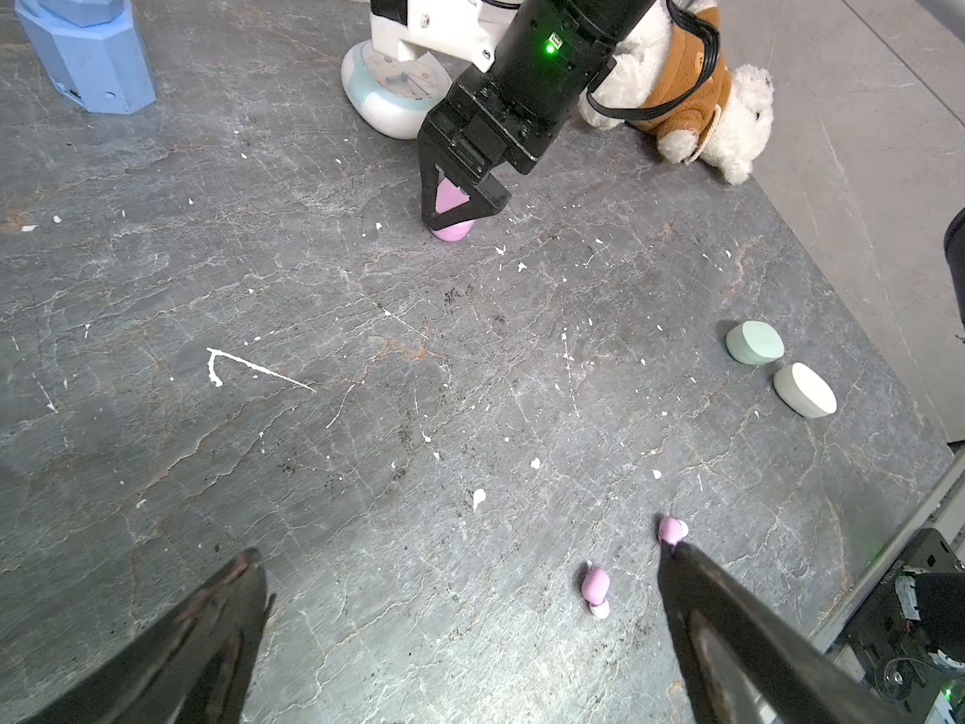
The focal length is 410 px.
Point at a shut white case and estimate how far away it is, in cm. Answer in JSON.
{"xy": [805, 390], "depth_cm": 41.7}
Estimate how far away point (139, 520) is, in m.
0.21
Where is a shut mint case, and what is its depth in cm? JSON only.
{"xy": [754, 342], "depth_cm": 41.7}
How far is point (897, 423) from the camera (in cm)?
49.4
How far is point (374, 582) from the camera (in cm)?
23.5
